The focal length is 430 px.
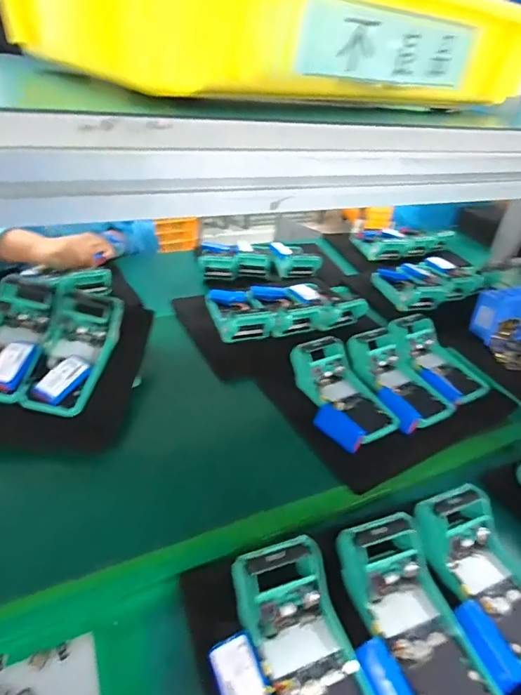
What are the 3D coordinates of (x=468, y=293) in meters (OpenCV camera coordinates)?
(0.460, -0.120, 0.954)

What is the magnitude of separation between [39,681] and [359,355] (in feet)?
1.776

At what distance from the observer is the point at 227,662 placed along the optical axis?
1.163 ft

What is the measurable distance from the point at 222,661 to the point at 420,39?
0.512 m

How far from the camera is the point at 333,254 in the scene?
1175 millimetres

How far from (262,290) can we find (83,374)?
0.405 m

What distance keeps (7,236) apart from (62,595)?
0.651 m

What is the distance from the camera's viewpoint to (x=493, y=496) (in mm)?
562

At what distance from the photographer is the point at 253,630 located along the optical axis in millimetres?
373

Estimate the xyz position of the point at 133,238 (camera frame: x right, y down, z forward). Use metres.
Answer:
(-0.317, -0.272, 1.075)

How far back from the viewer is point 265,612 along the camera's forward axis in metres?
0.380

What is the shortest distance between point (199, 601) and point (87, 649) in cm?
10.5

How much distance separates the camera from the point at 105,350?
1.971ft

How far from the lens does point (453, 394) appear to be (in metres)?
0.656

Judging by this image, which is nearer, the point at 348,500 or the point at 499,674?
the point at 499,674

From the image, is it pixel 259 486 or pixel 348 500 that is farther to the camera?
pixel 259 486

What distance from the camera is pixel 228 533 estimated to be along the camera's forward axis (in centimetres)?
48.4

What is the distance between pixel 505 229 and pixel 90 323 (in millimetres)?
1063

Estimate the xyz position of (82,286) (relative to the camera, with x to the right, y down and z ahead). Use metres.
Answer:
(-0.330, -0.113, 0.800)

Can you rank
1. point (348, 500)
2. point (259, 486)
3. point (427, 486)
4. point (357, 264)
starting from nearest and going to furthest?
point (348, 500), point (427, 486), point (259, 486), point (357, 264)

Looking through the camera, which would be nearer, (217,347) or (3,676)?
(3,676)

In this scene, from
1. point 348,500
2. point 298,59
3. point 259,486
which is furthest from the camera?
point 259,486

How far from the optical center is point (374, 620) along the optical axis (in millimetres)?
399
